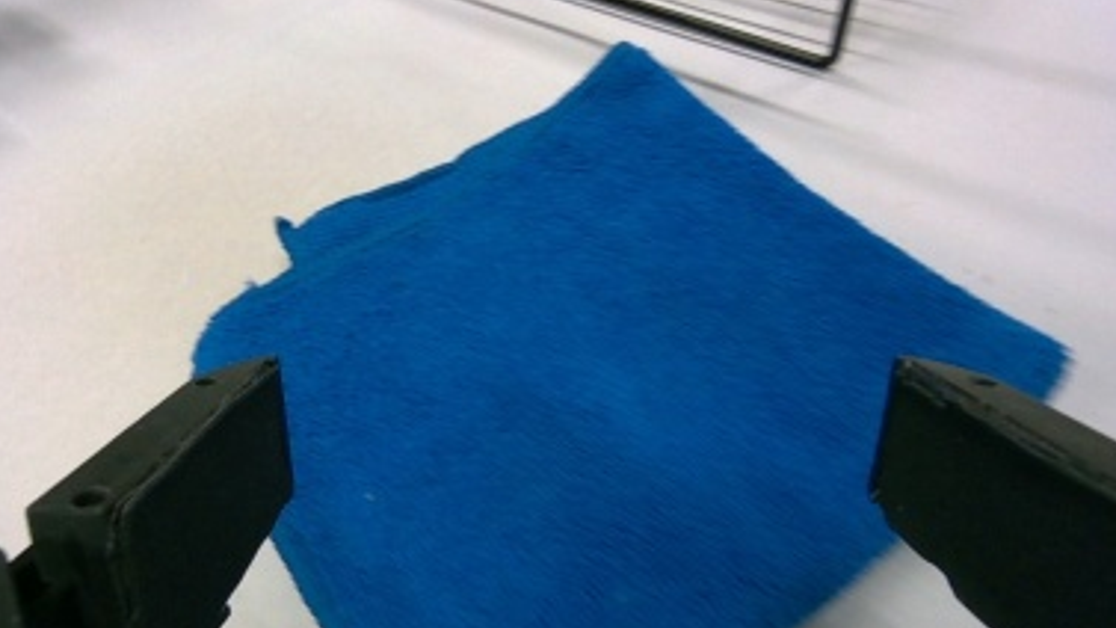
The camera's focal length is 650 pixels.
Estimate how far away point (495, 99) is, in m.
0.245
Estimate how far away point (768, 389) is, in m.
0.148
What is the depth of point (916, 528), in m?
0.084
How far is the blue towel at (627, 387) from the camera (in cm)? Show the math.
True size ≈ 16.3 cm
Endpoints: (289, 564), (893, 249)
Size in the image = √((893 − 289)² + (564 − 249)²) = 681 px
Distance = focal length × true size ÷ size in the image = 650 × 16.3 ÷ 681 = 15.6 cm
